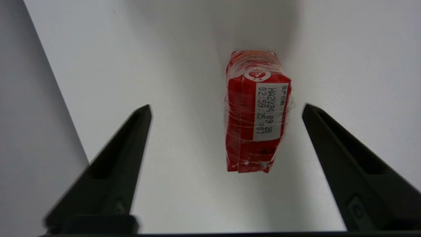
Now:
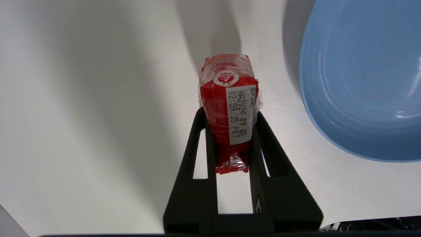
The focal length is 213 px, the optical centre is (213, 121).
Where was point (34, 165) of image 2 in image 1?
[178, 219]
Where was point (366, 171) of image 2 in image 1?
out of view
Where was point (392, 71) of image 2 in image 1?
out of view
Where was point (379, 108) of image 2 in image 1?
out of view
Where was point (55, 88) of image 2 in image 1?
hidden
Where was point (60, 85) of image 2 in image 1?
hidden
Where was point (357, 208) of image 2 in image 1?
out of view
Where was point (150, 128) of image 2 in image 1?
[322, 212]
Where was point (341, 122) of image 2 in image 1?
out of view
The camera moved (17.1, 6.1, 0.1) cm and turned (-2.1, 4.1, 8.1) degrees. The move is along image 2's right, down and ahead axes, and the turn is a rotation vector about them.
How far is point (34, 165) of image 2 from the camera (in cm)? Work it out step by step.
Same point in image 1: (178, 219)
Lens distortion: small
With the camera's turn undone = (178, 219) rotated by (2.1, -4.1, -8.1) degrees = (177, 216)
Disparity in x = 177 - 34 = 143 px
Pixels from centre = 177 - 213 = -36 px
Depth = (focal length * move right - pixels from centre * move ahead) / disparity = (213 * 17.1 - (-36) * 0.1) / 143 = (3642.3 - (-3.6)) / 143 = 3645.9 / 143 = 25.5 cm
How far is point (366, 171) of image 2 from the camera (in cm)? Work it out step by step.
Same point in image 1: out of view, so can't triangulate
Estimated depth: about 22.9 cm
